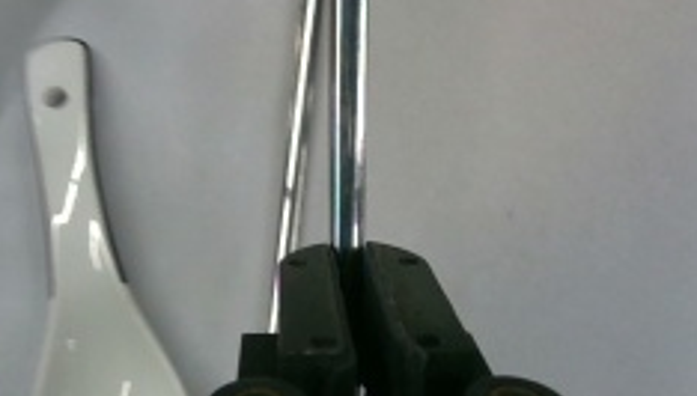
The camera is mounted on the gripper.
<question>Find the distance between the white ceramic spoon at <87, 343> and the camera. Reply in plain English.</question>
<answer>The z-distance from the camera to the white ceramic spoon at <87, 343> is 16.2 cm.</answer>
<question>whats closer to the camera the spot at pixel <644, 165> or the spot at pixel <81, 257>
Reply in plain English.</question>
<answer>When the spot at pixel <644, 165> and the spot at pixel <81, 257> are compared by distance to the camera, the closer is the spot at pixel <81, 257>.</answer>
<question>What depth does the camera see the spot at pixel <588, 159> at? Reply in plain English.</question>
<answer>The estimated depth of the spot at pixel <588, 159> from the camera is 18.5 cm.</answer>
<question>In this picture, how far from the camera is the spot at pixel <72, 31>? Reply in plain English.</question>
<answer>Measured from the camera, the spot at pixel <72, 31> is 17.7 cm away.</answer>
